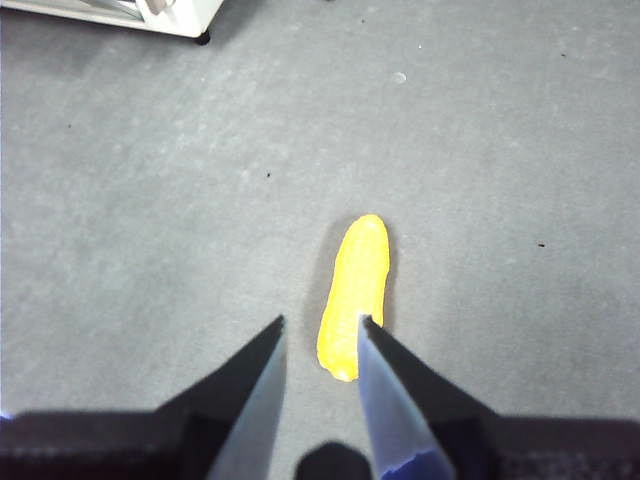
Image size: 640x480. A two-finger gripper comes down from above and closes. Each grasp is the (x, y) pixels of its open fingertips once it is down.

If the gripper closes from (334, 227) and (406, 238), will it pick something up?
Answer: No

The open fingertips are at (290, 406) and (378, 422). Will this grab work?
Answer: No

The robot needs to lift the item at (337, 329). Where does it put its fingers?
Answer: [[319, 288], [396, 304]]

